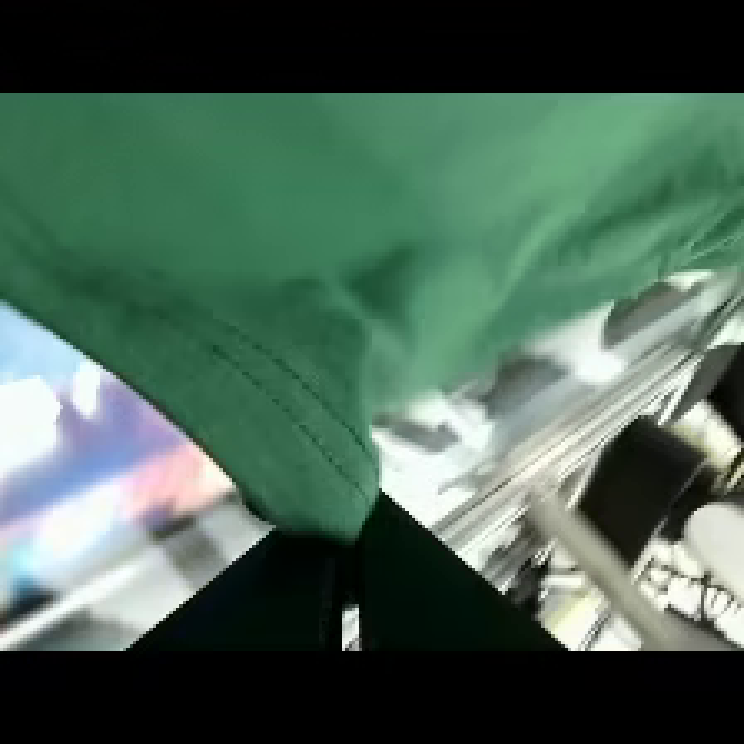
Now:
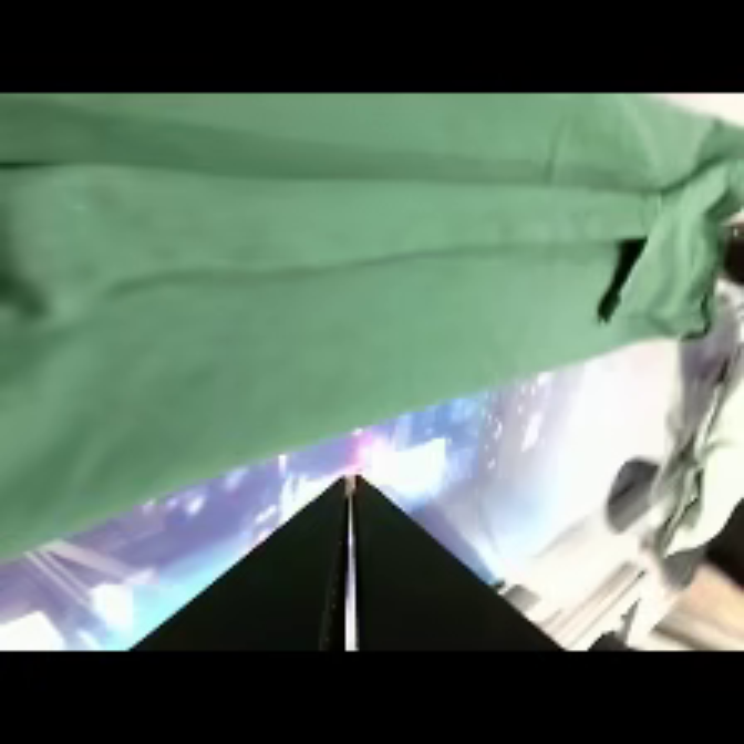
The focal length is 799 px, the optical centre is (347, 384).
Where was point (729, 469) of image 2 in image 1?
out of view
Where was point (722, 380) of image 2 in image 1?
out of view
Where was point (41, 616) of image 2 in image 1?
out of view
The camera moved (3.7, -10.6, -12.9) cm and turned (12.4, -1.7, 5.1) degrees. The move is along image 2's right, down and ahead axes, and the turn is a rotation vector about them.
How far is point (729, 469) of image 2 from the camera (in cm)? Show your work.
Same point in image 1: out of view, so can't triangulate
Depth: about 96.4 cm
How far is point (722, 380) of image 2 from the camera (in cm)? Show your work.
Same point in image 1: out of view, so can't triangulate
Depth: about 92.6 cm
